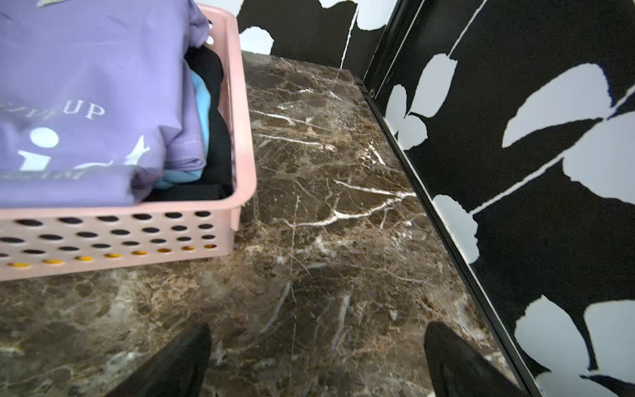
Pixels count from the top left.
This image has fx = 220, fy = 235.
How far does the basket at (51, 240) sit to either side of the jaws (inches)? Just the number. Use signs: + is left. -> 5.5
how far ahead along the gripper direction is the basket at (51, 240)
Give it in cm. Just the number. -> 3.3
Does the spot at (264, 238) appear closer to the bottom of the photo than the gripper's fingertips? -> no
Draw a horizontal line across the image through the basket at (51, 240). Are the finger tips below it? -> yes
